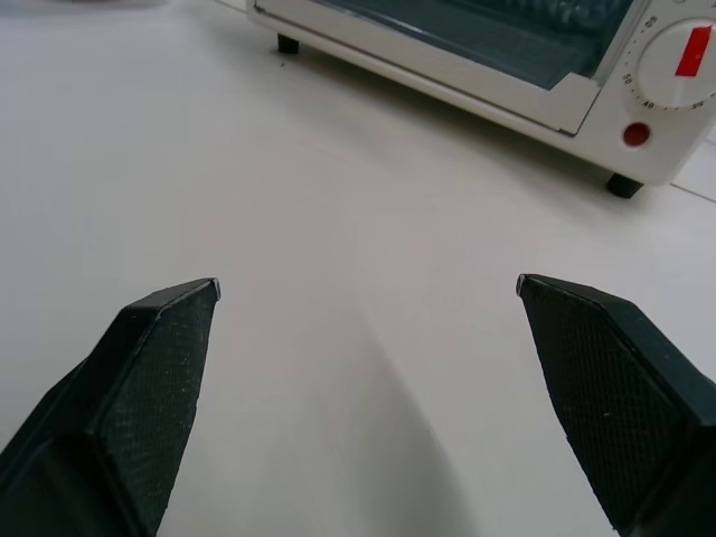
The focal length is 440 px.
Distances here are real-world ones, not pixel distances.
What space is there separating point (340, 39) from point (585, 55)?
0.503 ft

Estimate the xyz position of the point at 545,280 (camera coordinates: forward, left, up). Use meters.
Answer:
(0.096, -0.042, -0.003)

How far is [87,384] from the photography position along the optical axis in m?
0.06

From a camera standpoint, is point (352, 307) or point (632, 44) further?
point (632, 44)

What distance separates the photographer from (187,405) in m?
0.08

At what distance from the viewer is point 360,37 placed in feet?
0.95

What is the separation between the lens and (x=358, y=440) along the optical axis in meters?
0.12

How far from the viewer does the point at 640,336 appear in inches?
2.67

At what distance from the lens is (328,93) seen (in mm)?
322

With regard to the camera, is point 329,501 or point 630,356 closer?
point 630,356

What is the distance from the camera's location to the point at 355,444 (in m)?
0.12

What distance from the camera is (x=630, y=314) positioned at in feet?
0.24

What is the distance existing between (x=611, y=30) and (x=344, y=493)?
256 millimetres

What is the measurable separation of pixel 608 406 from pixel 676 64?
0.22 metres

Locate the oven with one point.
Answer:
(537, 68)

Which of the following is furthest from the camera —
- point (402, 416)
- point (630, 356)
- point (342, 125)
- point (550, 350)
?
point (342, 125)

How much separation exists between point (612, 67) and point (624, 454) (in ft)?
0.76

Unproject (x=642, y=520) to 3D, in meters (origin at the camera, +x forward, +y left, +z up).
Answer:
(0.063, -0.042, -0.037)
